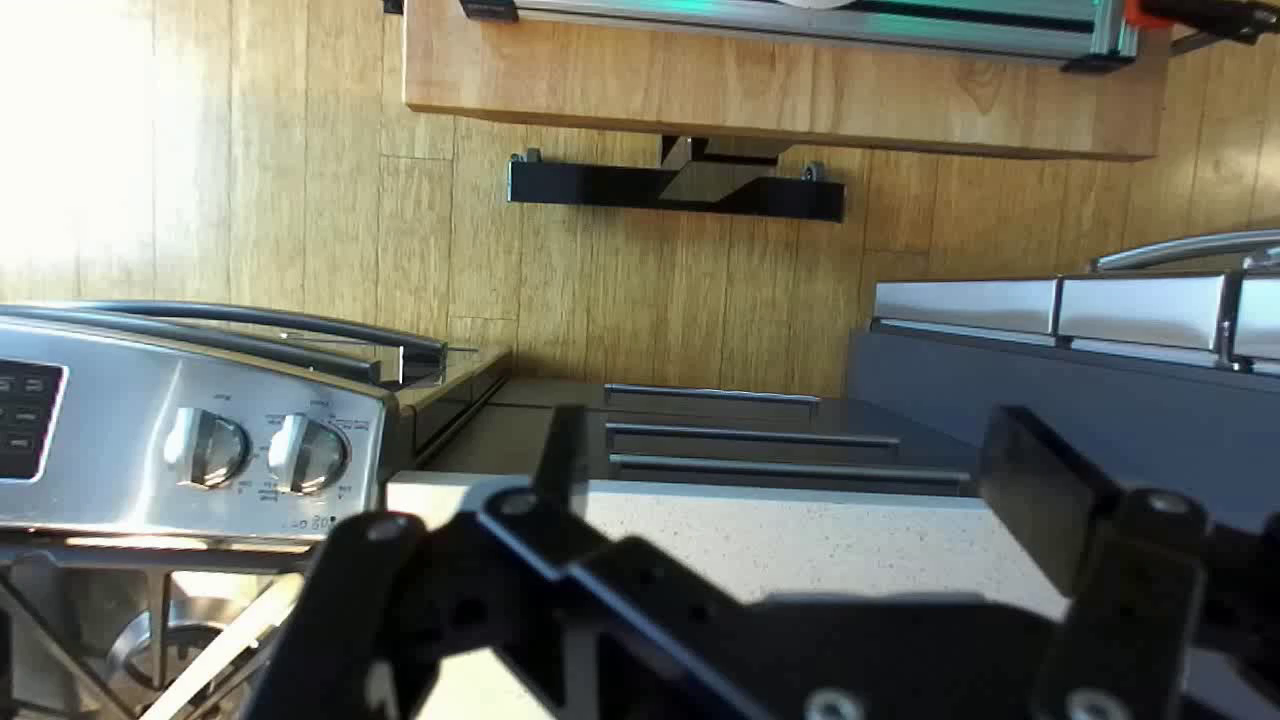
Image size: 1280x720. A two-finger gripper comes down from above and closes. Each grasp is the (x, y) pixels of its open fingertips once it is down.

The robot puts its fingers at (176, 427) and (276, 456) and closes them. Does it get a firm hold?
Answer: No

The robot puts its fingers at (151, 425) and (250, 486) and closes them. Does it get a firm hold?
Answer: Yes

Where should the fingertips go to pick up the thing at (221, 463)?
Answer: [[150, 470], [261, 426]]

